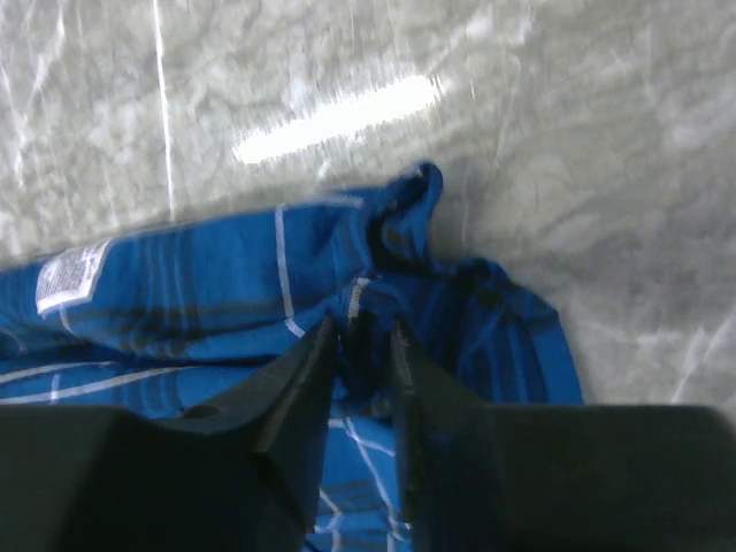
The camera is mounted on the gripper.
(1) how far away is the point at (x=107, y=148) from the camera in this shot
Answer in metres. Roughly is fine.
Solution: 0.22 metres
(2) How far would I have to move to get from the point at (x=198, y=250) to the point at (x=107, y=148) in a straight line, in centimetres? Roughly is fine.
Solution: 9 centimetres
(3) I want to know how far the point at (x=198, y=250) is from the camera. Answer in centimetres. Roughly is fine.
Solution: 18 centimetres
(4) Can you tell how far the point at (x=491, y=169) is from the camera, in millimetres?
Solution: 160 millimetres
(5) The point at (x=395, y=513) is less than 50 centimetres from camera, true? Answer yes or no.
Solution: Yes
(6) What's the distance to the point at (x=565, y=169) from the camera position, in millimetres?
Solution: 151 millimetres
